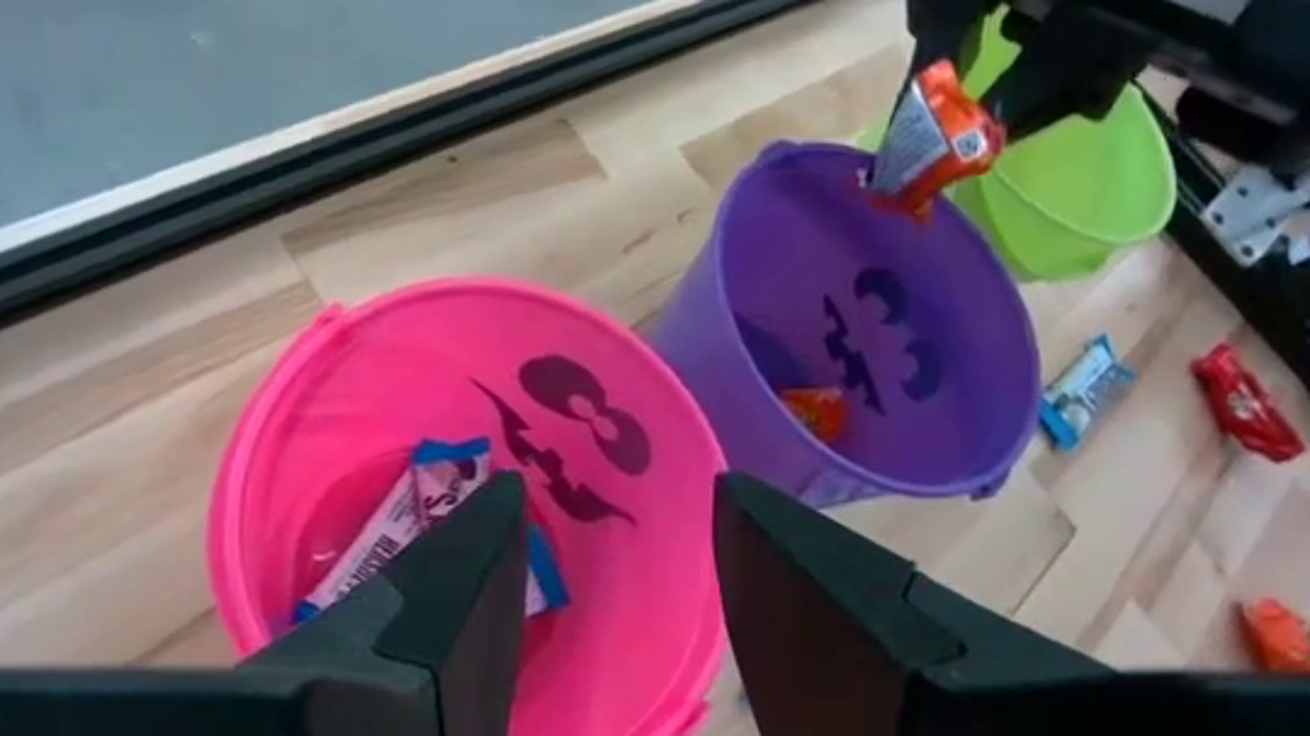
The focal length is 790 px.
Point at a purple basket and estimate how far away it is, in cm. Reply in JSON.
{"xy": [849, 297], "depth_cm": 37.8}
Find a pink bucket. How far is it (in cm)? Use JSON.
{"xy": [465, 358], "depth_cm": 27.3}
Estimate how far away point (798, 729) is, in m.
0.079
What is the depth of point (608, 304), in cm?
39.5
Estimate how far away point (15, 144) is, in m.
1.182
